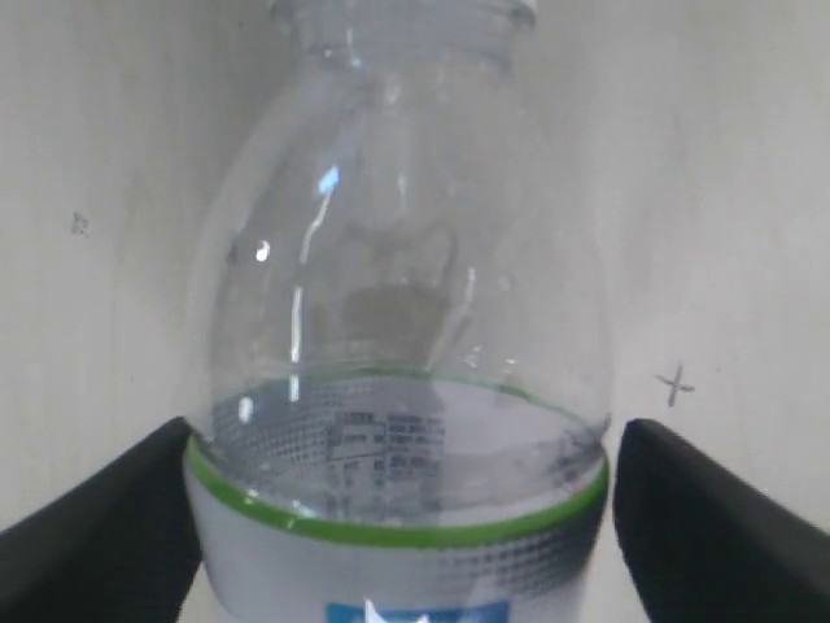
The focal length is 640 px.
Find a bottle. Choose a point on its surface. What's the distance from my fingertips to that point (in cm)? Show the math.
Where the fingertips would meet: at (421, 465), depth ≈ 12.0 cm
Bottle: at (436, 247), depth ≈ 15.0 cm
Forward = object depth - fingertip depth = 15.0 - 12.0 = 3.0 cm
Right of the fingertips ≈ 0.4 cm
Down from the fingertips ≈ -4.3 cm
Straight-line distance = √(forward² + right² + down²) = √(3.0² + 0.4² + (-4.3)²) = 5.3 cm
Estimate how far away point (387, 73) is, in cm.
14.5
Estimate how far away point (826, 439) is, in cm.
15.9
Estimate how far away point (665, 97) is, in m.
0.14
